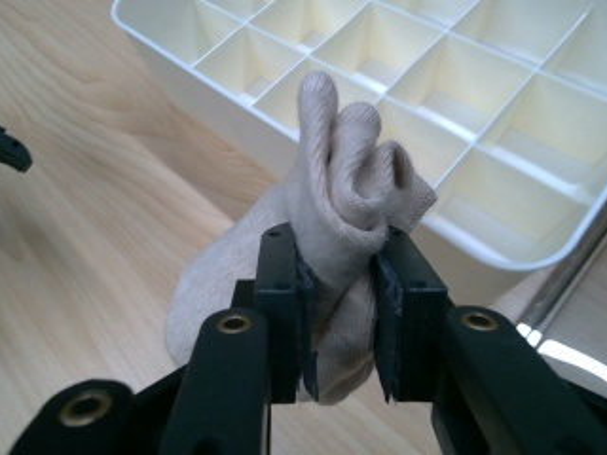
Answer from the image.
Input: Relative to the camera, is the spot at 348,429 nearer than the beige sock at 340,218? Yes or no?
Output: no
